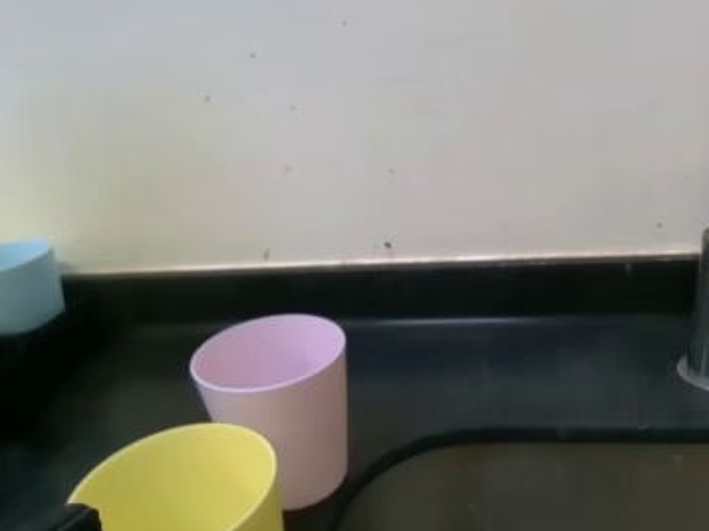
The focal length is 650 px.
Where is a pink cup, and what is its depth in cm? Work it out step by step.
Pixel: (267, 366)
Endpoints: (209, 411), (346, 411)
Apparent size = 346 - 209 = 137 px
True size ~ 6.6 cm
Distance = focal length * true size / apparent size = 650 * 6.6 / 137 = 31.3 cm
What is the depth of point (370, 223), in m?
0.488
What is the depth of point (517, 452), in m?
0.365
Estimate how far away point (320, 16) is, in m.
0.426
